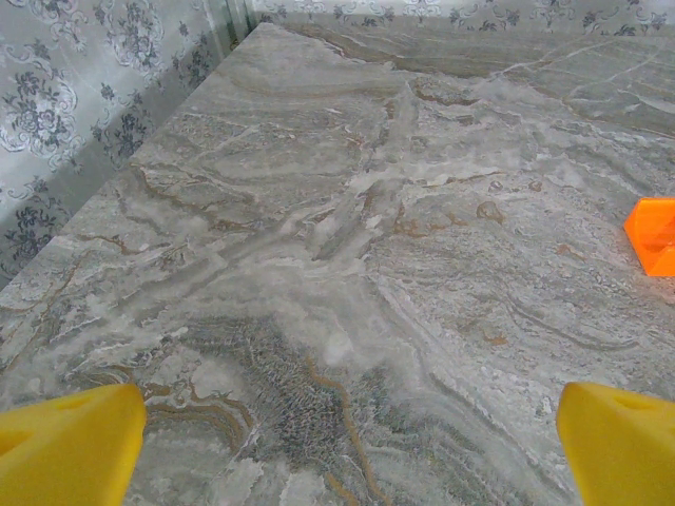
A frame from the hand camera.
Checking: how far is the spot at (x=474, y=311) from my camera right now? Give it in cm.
About 18.0 cm
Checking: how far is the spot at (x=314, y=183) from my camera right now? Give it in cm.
About 24.4 cm
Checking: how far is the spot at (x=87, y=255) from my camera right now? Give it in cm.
About 22.4 cm
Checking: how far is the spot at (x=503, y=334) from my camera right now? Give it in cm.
About 17.2 cm
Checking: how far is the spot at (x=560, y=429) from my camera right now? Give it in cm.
About 9.3 cm
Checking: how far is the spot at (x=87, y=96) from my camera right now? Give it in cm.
About 30.8 cm
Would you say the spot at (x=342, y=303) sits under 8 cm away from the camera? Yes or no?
No
